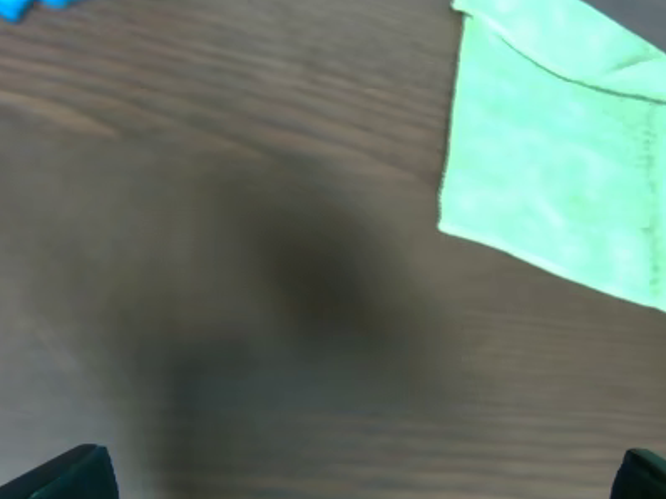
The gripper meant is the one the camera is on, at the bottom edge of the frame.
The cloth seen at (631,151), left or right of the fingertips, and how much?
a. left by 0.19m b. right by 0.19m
b. right by 0.19m
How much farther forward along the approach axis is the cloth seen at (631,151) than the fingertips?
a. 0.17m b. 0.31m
b. 0.31m
